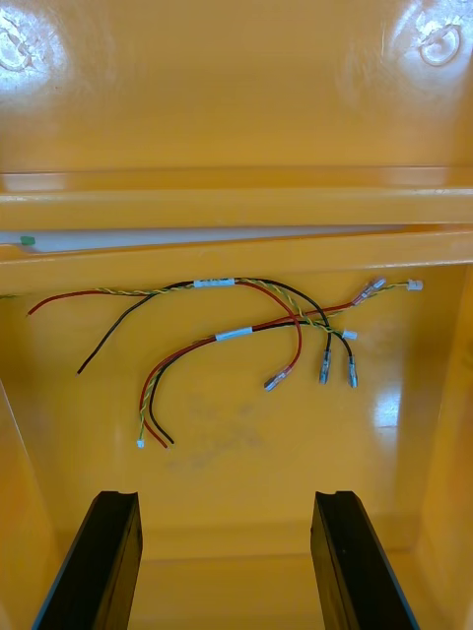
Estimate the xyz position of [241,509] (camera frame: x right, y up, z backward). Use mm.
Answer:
(11, -155, -308)

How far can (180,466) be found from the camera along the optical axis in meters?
0.29

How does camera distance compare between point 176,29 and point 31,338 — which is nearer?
point 176,29

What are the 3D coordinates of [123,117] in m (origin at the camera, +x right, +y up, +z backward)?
(-0.053, 0.101, -0.197)

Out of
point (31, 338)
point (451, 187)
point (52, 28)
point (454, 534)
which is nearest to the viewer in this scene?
point (451, 187)

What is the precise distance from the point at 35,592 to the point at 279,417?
0.744ft

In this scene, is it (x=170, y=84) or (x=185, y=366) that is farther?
(x=185, y=366)

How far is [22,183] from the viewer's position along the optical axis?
204 mm

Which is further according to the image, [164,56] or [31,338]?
[31,338]

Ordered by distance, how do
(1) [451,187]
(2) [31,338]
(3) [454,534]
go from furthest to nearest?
1. (3) [454,534]
2. (2) [31,338]
3. (1) [451,187]

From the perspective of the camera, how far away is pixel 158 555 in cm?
32.7

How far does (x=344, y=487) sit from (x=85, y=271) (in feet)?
0.84

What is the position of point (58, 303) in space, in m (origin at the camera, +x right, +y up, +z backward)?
(-0.103, 0.007, -0.237)

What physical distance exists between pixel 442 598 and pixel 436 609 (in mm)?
12

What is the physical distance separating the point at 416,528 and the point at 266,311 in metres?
0.23

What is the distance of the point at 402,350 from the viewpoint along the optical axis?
25.4 cm

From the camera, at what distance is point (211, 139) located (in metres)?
0.20

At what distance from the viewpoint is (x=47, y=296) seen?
9.25 inches

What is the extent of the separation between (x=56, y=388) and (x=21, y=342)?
0.127 ft

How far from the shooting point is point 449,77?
0.19 metres

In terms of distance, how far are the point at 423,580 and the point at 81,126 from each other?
0.40m

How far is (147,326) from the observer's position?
0.24 m

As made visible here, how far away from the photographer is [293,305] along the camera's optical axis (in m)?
0.24
